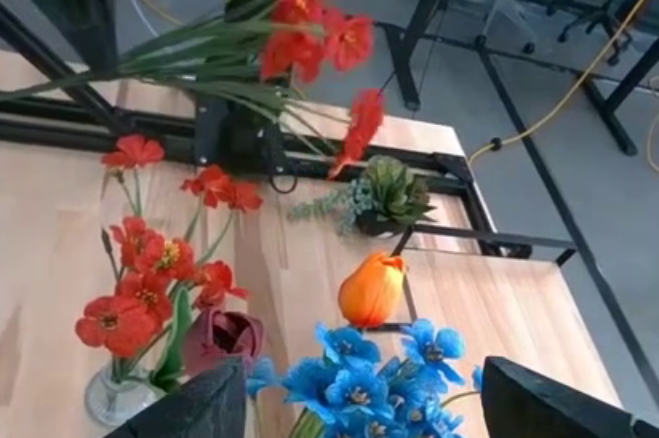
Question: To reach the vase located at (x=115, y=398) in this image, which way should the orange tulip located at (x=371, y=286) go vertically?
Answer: down

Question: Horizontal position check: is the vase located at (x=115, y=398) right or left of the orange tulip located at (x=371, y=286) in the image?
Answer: left

